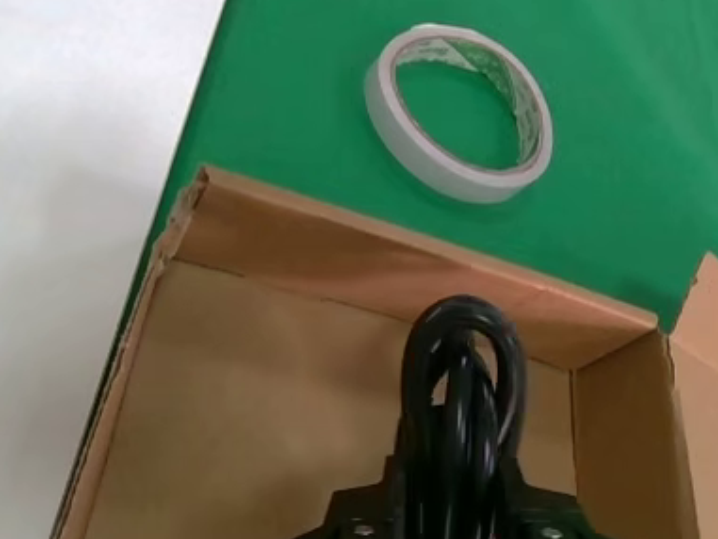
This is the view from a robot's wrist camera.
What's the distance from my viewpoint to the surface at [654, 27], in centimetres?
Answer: Around 45.8 cm.
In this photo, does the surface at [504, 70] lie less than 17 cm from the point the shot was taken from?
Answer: No.
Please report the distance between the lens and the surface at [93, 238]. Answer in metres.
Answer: Around 0.245 m.
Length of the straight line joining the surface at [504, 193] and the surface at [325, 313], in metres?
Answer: Around 0.102 m.
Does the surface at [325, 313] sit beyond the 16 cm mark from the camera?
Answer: Yes.
